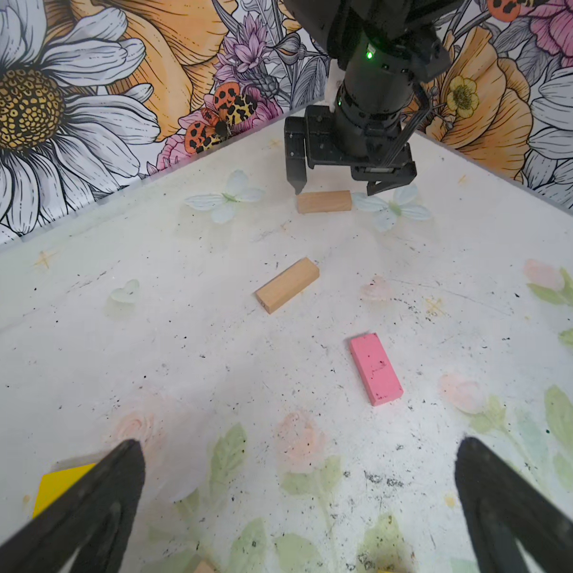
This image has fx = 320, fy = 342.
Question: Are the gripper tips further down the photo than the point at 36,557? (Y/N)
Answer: N.

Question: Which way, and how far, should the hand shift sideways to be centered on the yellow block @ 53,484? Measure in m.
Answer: Left by 0.20 m.

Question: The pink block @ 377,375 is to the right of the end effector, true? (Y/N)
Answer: Y.

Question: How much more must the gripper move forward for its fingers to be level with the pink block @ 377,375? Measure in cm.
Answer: Around 17 cm.

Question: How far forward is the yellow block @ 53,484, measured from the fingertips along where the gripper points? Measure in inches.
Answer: Around 4 in.

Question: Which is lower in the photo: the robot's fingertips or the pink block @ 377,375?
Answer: The robot's fingertips.

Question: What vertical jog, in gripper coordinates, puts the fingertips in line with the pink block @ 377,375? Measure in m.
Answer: Down by 0.13 m.

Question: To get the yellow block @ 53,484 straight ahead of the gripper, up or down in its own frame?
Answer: Down.

